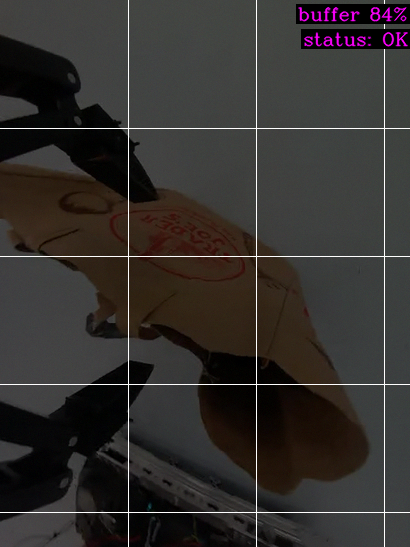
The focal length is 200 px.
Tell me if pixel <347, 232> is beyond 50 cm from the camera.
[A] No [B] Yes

A

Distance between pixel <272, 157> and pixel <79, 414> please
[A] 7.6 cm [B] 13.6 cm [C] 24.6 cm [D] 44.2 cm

D

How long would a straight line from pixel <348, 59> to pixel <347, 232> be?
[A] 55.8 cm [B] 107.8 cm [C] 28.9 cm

C

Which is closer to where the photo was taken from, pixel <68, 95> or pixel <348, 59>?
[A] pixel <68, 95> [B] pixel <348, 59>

A

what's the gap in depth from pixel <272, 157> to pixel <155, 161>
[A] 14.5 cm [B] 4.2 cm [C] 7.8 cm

C

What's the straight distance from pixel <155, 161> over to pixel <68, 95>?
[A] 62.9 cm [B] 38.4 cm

B

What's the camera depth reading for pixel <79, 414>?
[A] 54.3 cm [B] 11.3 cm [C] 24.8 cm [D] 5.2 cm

B

